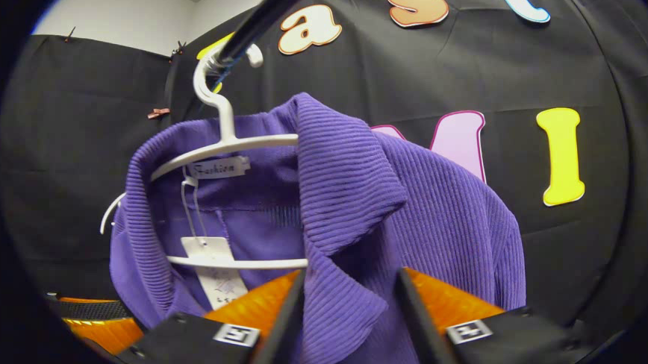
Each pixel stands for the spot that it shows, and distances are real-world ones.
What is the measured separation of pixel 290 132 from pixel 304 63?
0.62 metres

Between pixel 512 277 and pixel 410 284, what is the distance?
0.08 m

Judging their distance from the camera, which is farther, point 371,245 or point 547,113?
point 547,113

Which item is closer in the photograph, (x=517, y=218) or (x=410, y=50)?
(x=517, y=218)

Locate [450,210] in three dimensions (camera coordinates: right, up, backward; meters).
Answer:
(0.076, -0.021, -0.129)

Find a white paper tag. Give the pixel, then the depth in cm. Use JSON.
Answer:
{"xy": [210, 274], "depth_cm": 17.4}

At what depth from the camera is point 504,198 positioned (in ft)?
1.52

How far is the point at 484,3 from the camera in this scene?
41.5 cm

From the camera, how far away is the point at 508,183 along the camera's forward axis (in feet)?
1.50

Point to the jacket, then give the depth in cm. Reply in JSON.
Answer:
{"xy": [392, 209], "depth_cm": 11.7}

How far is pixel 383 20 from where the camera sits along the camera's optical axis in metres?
0.56

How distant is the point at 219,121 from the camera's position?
0.525 ft

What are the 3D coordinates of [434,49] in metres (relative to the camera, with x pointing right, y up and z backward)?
(0.299, 0.413, -0.510)

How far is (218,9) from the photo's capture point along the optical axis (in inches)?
48.77

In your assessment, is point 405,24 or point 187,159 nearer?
point 187,159

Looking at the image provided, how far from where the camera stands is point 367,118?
23.37 inches

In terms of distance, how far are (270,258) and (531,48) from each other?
843 mm

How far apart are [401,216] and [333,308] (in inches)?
2.82

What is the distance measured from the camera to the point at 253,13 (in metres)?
0.10
